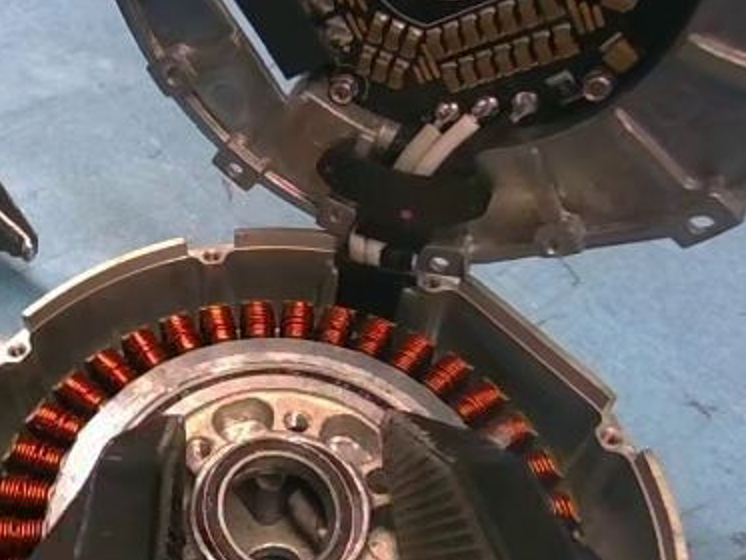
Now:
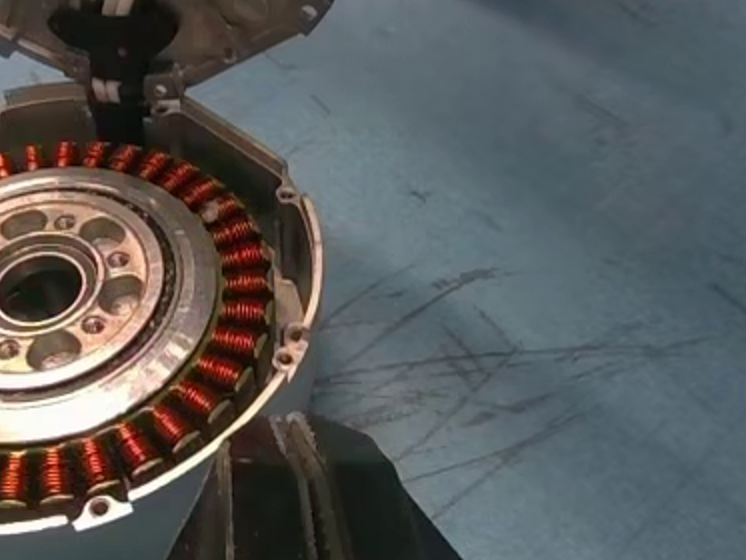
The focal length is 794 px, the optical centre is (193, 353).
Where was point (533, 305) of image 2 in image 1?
out of view
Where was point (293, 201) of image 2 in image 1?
[621, 449]
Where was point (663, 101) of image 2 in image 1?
out of view
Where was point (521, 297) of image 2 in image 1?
out of view
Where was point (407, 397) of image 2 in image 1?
out of view
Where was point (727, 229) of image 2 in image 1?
out of view
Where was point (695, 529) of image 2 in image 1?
out of view
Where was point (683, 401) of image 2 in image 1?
out of view
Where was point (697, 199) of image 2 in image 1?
out of view
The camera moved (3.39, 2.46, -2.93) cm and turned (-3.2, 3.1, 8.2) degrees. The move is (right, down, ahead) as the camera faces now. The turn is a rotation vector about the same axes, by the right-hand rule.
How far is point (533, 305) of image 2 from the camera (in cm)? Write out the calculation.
Same point in image 1: out of view, so can't triangulate
Depth by eye ~ 15.6 cm
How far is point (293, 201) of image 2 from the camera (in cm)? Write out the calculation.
Same point in image 1: (621, 449)
Lens distortion: small
Corrected for the turn = (621, 449) rotated by (3.2, -3.1, -8.2) degrees = (572, 345)
Shift in x = 572 - 293 = 279 px
Pixels from centre = 572 - 193 = 379 px
Depth = (focal length * move right - pixels from centre * move ahead) / shift = (794 * 3.39 - 379 * (-2.93)) / 279 = (2691.66 - (-1110.47)) / 279 = 3802.13 / 279 = 13.6 cm
